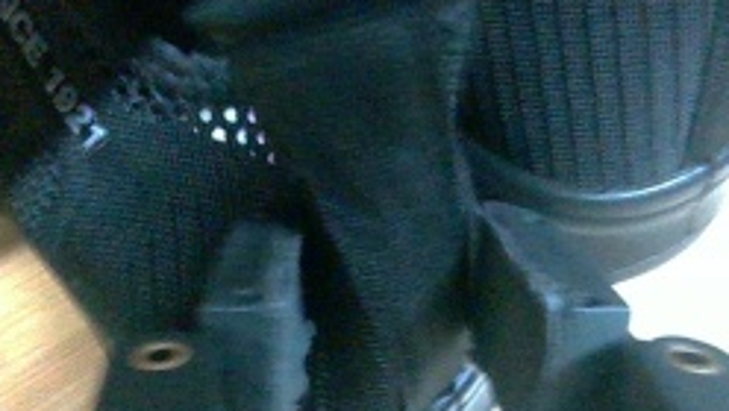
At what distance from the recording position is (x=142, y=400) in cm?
6.1

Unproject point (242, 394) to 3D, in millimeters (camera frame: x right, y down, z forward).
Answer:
(-15, 23, 76)

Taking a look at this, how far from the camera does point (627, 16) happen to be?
131mm

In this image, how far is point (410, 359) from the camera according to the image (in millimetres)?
98

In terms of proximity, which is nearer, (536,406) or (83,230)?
(536,406)

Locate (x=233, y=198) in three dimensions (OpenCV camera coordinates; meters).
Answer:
(-0.022, -0.001, 0.104)

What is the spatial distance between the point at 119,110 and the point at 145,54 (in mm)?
12

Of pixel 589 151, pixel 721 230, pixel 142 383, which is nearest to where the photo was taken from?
pixel 142 383

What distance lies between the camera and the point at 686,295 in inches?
7.47

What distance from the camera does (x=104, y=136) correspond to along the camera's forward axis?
124 millimetres

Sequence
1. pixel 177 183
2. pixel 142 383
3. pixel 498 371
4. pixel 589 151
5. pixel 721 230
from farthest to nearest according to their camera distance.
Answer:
pixel 721 230 > pixel 589 151 > pixel 177 183 > pixel 498 371 > pixel 142 383

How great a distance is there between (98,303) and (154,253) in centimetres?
1.6

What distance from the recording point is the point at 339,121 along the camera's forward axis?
0.084 m

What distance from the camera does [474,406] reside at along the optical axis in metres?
0.134

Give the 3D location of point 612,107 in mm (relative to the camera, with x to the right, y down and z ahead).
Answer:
(52, -21, 138)

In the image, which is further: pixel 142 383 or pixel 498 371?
pixel 498 371

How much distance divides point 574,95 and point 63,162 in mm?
107

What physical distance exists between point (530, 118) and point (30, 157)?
0.349ft

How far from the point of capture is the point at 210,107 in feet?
0.384

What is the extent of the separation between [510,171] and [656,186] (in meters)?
0.032

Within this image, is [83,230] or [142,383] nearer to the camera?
[142,383]

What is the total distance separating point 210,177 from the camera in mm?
111

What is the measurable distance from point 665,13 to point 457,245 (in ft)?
0.234
